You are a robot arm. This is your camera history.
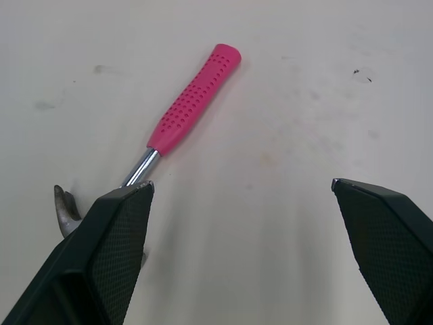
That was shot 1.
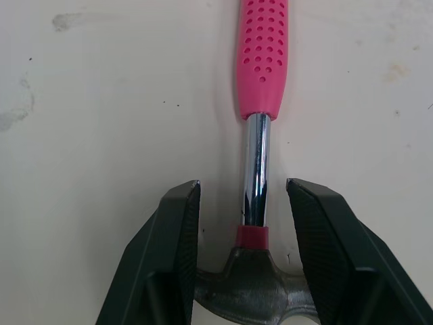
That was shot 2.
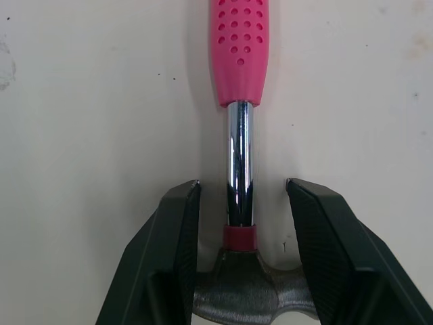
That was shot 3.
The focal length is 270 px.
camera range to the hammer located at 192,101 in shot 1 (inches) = 7.2
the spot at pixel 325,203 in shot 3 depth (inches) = 2.9
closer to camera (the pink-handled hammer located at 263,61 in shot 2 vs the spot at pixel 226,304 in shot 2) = spot at pixel 226,304 in shot 2
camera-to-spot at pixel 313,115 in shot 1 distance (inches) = 7.2
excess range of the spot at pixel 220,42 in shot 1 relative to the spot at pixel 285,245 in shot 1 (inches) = 2.8
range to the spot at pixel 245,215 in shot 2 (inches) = 4.0
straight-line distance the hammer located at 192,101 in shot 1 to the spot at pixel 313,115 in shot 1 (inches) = 3.3
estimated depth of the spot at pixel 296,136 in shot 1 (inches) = 7.0
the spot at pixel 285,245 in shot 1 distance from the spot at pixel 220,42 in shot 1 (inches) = 6.5
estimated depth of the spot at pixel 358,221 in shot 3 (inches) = 2.6
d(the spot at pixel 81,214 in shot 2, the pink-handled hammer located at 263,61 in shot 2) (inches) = 3.7
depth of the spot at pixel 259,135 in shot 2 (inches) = 4.1
